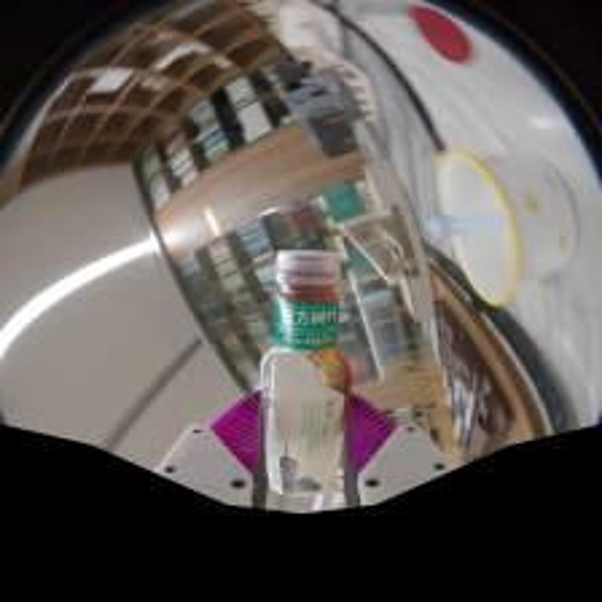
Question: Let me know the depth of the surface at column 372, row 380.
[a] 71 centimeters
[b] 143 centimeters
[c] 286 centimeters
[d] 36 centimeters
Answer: c

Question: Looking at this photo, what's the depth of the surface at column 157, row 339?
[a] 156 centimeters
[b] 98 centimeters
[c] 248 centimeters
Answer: c

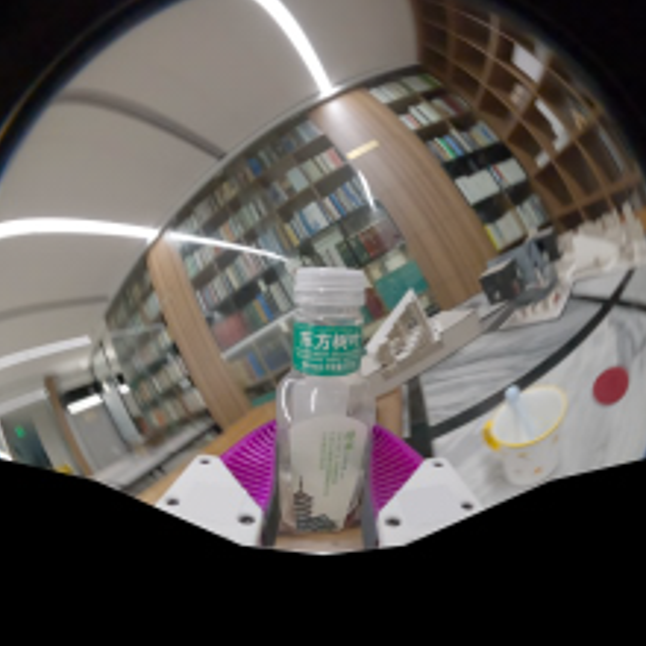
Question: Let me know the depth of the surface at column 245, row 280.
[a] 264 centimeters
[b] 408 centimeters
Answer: a

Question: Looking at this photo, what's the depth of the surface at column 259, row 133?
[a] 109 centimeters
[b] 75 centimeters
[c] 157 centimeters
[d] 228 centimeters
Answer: d

